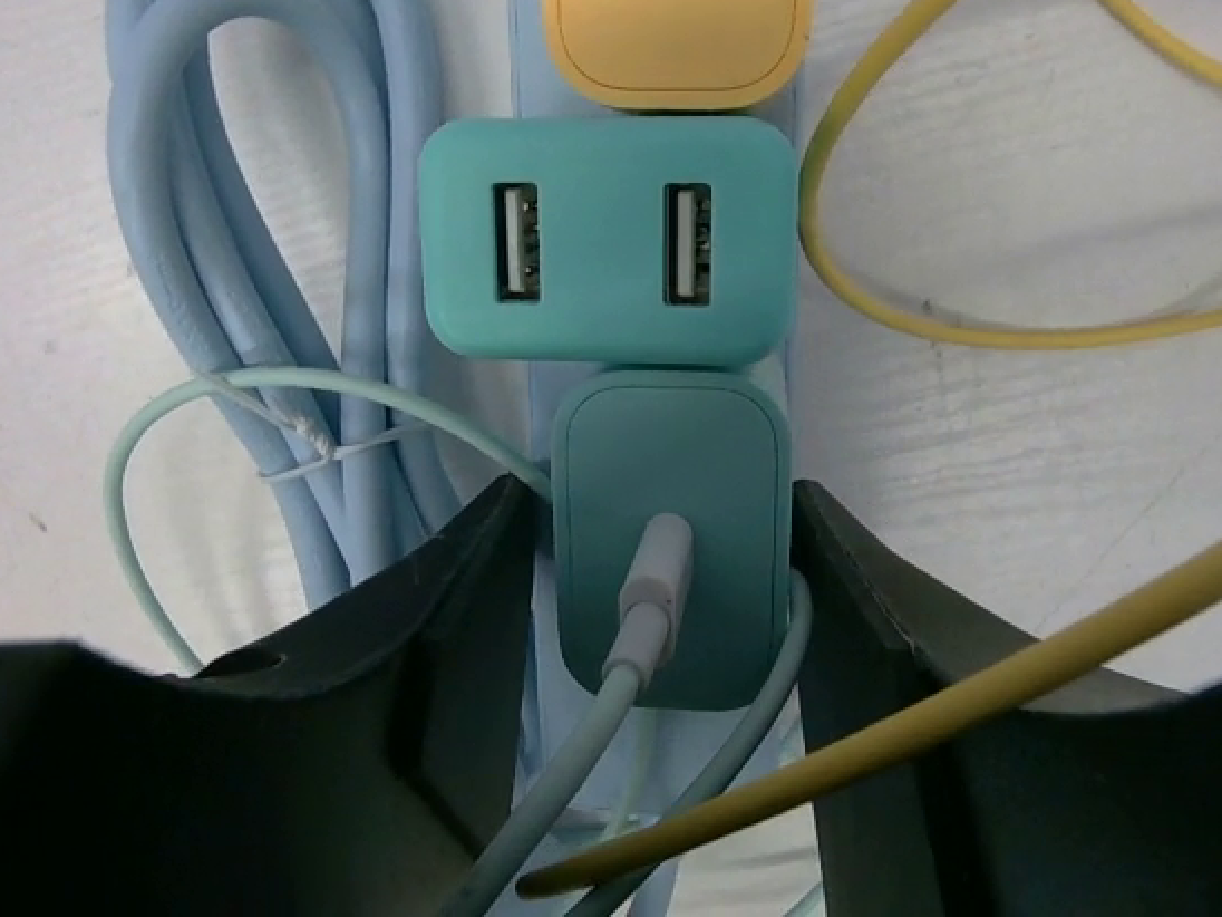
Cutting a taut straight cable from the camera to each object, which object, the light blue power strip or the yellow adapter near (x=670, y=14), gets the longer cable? the light blue power strip
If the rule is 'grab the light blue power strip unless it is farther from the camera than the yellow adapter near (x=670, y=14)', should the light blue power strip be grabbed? no
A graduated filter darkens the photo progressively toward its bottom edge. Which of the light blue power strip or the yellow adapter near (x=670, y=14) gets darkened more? the light blue power strip
